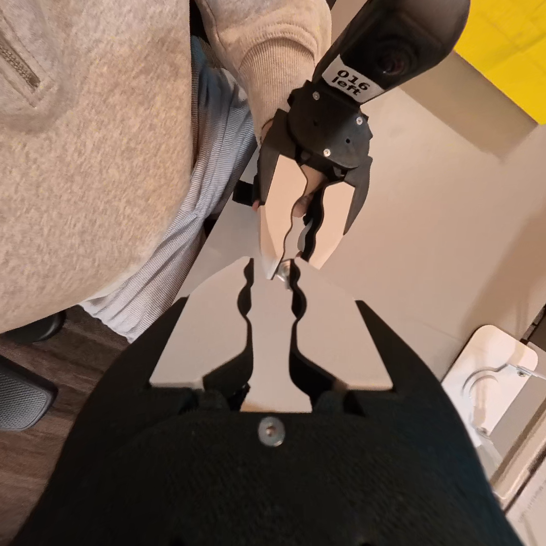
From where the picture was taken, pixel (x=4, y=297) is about 17.5 centimeters away.
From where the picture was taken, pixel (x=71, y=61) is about 15.3 centimeters away.
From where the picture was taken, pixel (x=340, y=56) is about 14.0 centimeters away.
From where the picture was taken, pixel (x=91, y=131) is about 18.7 centimeters away.
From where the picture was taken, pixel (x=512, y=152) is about 36.0 centimeters away.
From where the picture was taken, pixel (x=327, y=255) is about 18.5 centimeters away.
